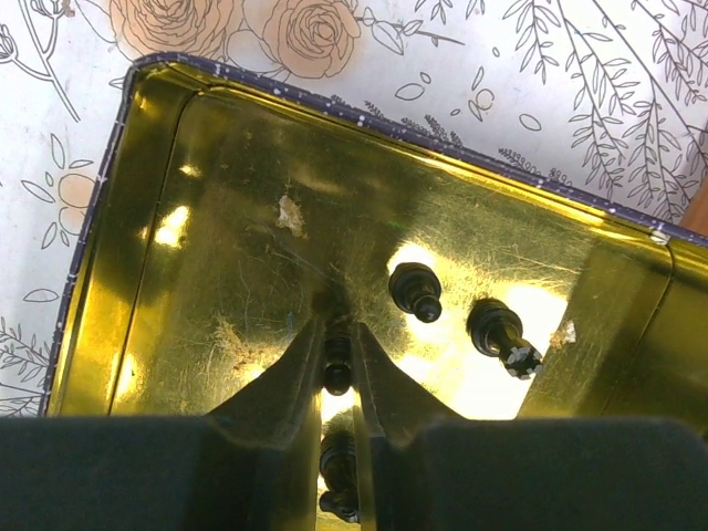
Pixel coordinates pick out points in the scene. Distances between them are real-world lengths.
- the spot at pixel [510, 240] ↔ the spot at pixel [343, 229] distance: 2.1in.
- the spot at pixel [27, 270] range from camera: 6.0in.
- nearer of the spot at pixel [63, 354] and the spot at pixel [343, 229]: The spot at pixel [63, 354].
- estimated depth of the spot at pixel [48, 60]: 5.4in.
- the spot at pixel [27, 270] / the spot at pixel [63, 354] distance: 2.6in.
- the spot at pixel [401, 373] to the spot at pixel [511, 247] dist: 3.0in.
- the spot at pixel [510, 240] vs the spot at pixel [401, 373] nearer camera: The spot at pixel [401, 373].
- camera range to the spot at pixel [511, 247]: 6.1in.
